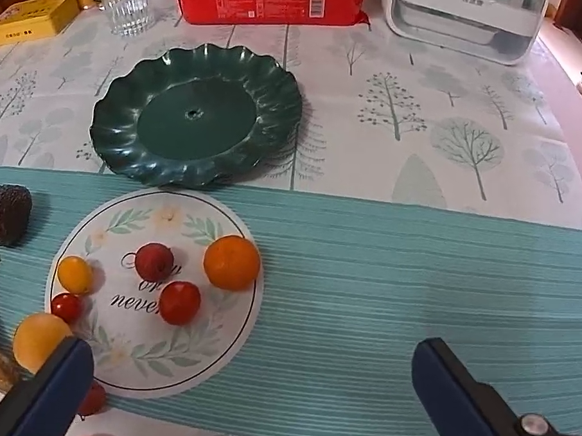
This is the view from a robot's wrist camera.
(1) I'm curious, is the orange at (x=231, y=262) wider than 0.06 meters? Answer yes or no.
Solution: No.
(2) Within the camera frame, is the orange at (x=231, y=262) situated up or down from the green plate at (x=192, y=117)?
Solution: down
(3) which direction does the green plate at (x=192, y=117) have to move sideways to be centered in the pic?
Solution: right
